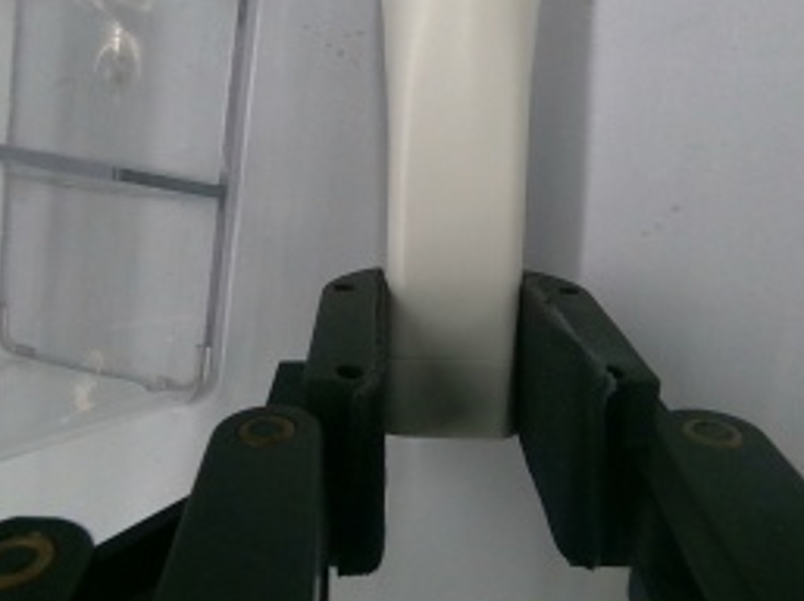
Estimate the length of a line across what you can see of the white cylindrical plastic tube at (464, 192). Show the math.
Actual size ≈ 1.7 cm
Endpoints: (389, 192), (524, 192)
Size in pixels = 524 - 389 = 135 px
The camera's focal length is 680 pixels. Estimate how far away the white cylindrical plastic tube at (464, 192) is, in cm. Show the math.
Depth = focal length * actual size / size in pixels = 680 * 1.7 / 135 = 8.6 cm
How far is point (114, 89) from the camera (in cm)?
14.0
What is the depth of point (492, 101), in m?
0.085
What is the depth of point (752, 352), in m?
0.106
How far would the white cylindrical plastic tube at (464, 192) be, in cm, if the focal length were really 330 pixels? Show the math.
Depth = focal length * actual size / size in pixels = 330 * 1.7 / 135 = 4.2 cm
